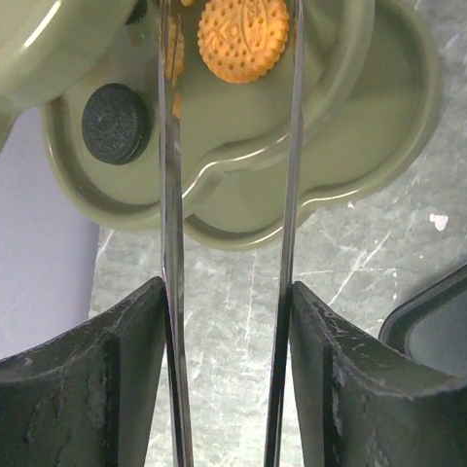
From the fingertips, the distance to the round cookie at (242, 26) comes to thirteen centimetres.
